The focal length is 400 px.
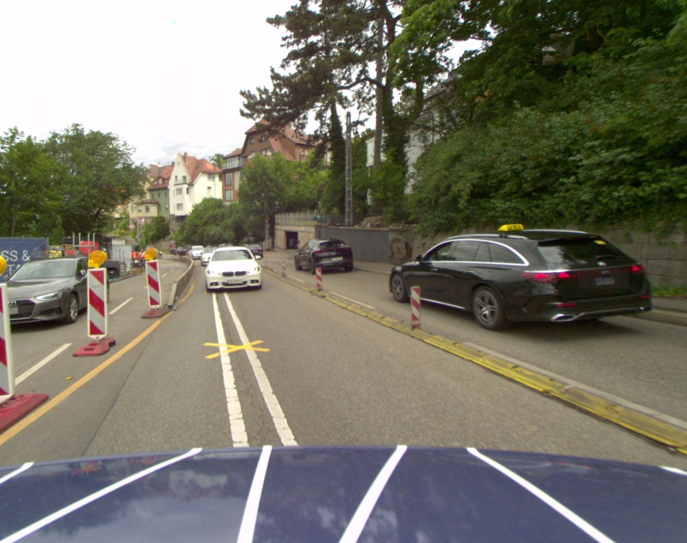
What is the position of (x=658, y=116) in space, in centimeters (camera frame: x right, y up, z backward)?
(526, 270, -788)

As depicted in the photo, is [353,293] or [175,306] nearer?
[175,306]

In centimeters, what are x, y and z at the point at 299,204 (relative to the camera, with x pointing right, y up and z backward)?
(-619, 881, -5163)

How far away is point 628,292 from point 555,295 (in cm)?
74

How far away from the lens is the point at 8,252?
11776 millimetres

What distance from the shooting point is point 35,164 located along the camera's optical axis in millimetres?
17772

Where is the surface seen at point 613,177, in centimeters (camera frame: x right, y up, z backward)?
(508, 187, -881)

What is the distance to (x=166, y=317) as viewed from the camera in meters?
8.68

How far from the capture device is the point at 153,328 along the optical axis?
7.98 m

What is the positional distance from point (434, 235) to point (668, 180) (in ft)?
24.8

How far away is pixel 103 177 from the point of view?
29.6 m

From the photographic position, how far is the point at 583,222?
9.88 m

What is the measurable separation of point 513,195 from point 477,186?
1061mm

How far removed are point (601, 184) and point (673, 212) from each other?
1.16m

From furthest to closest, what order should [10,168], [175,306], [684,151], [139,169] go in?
1. [139,169]
2. [10,168]
3. [175,306]
4. [684,151]

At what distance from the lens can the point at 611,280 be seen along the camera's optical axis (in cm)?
559

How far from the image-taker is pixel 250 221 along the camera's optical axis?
159 ft

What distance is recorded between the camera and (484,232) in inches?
509

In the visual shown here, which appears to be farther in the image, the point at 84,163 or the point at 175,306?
the point at 84,163

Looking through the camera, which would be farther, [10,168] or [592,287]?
[10,168]

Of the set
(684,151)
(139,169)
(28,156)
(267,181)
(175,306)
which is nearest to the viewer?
(684,151)

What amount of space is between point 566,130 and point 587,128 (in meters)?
0.69

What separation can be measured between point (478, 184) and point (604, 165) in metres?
3.24
